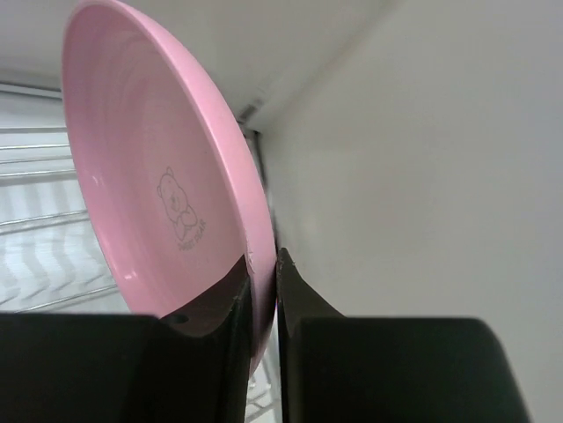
Question: What distance is the spot at (375,222) from the camera at? Use a full sentence.
Answer: Seen from the camera, the spot at (375,222) lies at a depth of 19.5 inches.

Question: camera to the spot at (329,69) longer than camera to the spot at (212,97)? (yes/no)
Answer: Yes

Question: What is the distance between the spot at (109,298) and the spot at (485,169), measured point to point? Use a full sentence.
Answer: The Euclidean distance from the spot at (109,298) to the spot at (485,169) measures 19.5 inches.

Question: Give me the direct distance from the spot at (212,97) to the spot at (375,222). Use a full sentence.
Answer: The real-world distance between the spot at (212,97) and the spot at (375,222) is approximately 16.4 inches.

